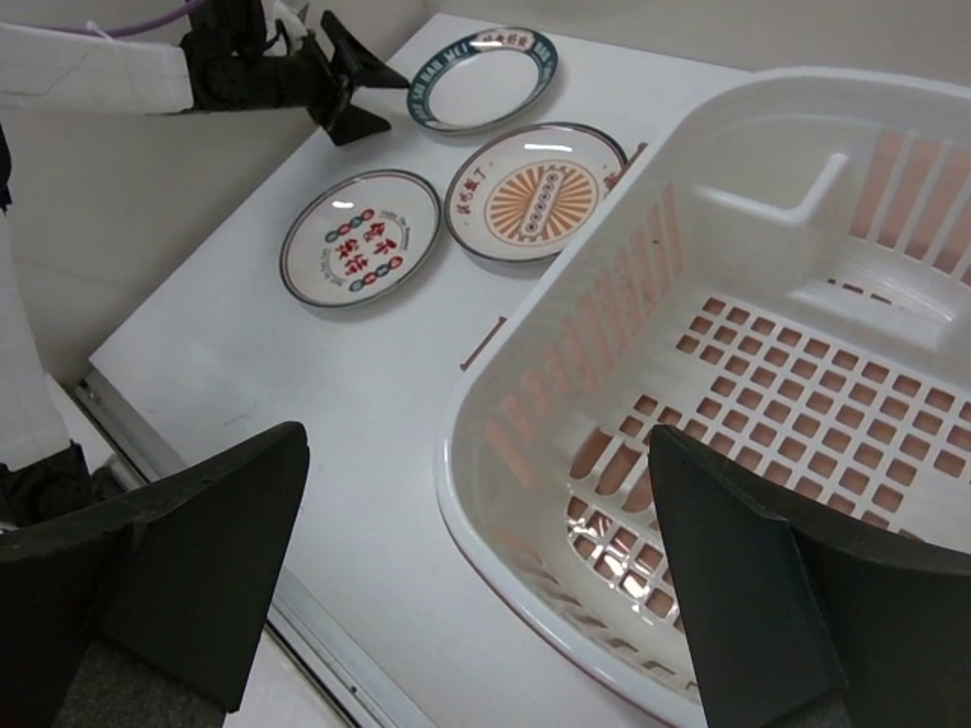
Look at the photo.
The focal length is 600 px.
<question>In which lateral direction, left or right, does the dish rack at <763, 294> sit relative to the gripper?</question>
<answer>Pretty sure it's right.</answer>
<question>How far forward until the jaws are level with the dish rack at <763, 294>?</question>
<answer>Around 11 in forward.</answer>
